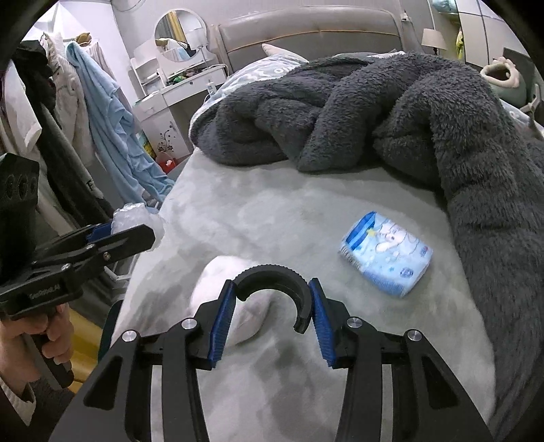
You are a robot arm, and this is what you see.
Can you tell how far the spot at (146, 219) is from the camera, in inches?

5.1 in from the camera.

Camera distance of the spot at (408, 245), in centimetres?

Close to 15.2 cm.

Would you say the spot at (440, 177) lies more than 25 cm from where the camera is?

no

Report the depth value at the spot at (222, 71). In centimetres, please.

112.0 cm.

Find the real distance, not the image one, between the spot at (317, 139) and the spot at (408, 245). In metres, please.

It comes to 0.172 m.

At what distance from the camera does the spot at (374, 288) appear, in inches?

It's roughly 6.0 in from the lens.

